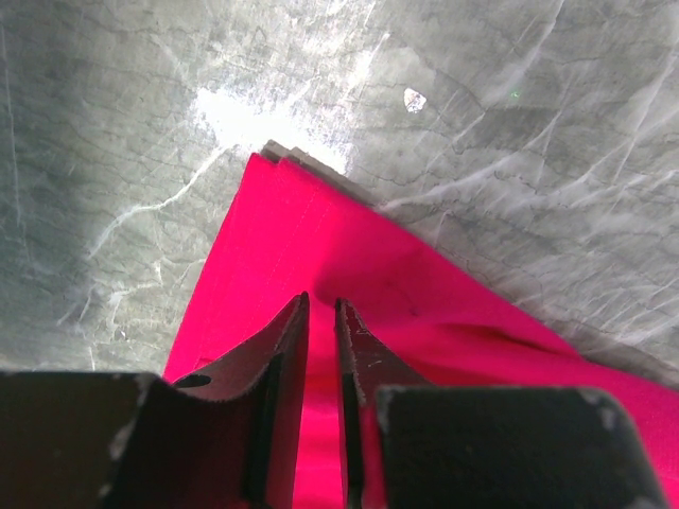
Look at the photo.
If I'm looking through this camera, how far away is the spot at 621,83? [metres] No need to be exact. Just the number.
0.12
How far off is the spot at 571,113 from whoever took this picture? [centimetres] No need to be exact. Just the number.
12
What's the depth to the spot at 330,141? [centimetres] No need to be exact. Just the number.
14
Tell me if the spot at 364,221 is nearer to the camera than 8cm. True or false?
false
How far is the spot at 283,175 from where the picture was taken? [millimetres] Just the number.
148
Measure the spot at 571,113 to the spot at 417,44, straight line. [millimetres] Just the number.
50
